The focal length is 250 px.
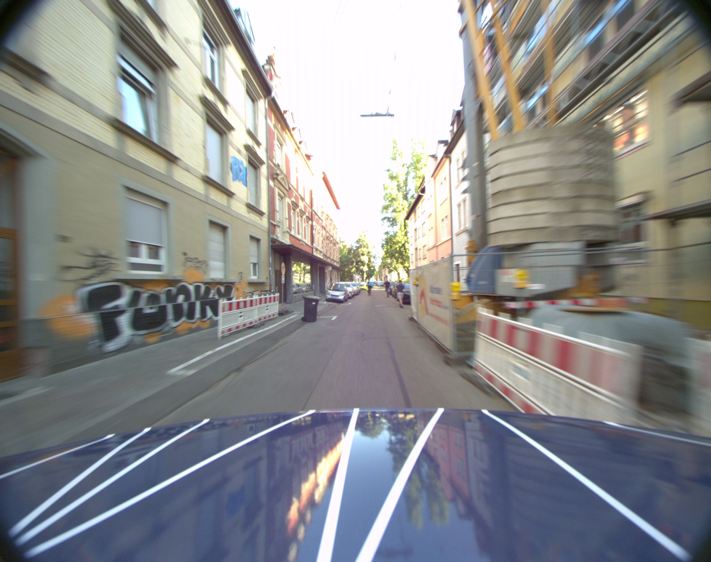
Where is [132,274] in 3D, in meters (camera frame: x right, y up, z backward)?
(-5.48, 0.24, -6.11)

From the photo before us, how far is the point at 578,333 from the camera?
3514 millimetres

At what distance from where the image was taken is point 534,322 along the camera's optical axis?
439cm

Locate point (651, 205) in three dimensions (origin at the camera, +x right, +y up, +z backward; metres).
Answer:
(6.66, 1.78, -5.65)

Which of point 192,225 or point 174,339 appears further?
point 192,225

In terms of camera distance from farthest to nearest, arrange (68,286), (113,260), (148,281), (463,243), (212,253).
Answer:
(463,243) > (212,253) > (148,281) > (113,260) > (68,286)

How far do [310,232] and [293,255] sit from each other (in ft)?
23.4

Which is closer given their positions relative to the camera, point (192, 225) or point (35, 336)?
point (35, 336)

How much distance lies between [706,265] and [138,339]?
39.0ft

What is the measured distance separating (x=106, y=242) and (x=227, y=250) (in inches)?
178

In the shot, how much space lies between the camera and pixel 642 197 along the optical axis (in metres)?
5.83

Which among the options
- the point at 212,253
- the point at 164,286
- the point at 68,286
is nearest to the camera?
the point at 68,286

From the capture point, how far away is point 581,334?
11.2ft

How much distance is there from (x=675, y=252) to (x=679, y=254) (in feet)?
4.83

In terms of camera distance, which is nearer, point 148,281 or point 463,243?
point 148,281

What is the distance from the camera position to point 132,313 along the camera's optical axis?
5.81 meters

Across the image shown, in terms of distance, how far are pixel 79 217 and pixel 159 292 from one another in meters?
2.33

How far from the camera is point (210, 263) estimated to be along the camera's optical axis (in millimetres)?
9055

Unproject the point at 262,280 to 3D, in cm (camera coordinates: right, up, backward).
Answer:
(-484, 16, -1280)

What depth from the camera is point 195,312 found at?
7684 mm

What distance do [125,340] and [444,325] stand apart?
6864 mm

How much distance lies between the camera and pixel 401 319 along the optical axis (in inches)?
426

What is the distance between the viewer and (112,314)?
5.37 metres
